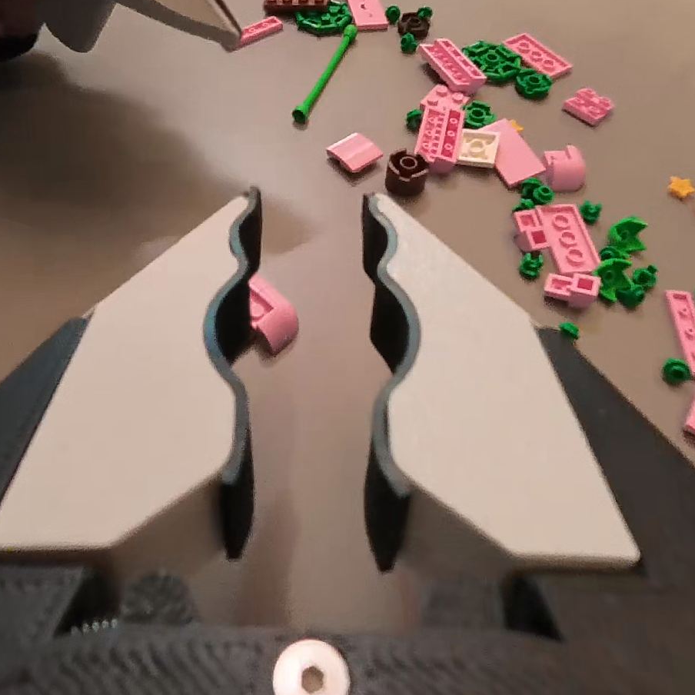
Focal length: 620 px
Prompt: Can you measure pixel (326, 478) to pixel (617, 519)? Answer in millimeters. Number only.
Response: 117

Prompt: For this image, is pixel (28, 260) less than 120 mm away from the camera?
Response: No

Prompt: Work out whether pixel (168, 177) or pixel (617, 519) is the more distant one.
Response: pixel (168, 177)

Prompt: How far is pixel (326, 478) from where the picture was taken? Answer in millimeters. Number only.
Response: 182

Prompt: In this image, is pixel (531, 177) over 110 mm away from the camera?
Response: Yes

